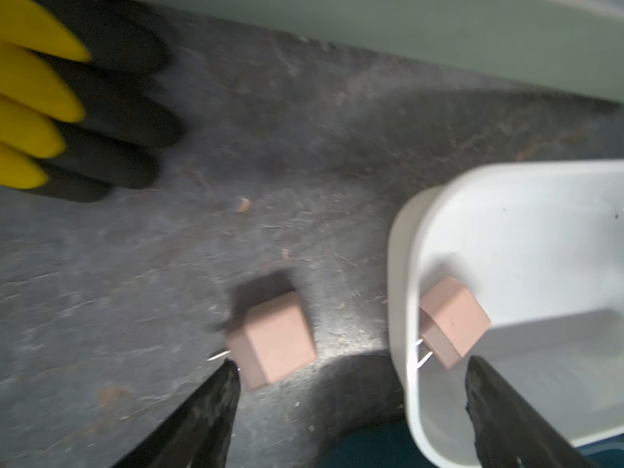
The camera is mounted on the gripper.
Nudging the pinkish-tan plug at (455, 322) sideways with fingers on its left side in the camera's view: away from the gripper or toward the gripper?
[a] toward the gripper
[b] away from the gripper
b
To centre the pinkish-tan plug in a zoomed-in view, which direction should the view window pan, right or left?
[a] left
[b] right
b
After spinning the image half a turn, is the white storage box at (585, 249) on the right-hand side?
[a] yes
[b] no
b
